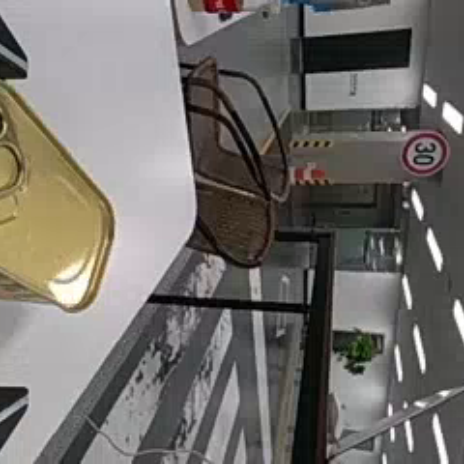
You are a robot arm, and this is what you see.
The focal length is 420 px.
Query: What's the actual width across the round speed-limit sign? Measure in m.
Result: The round speed-limit sign has a width of 0.42 m.
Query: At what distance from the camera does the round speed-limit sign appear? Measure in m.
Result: The depth at the round speed-limit sign is 4.17 m.
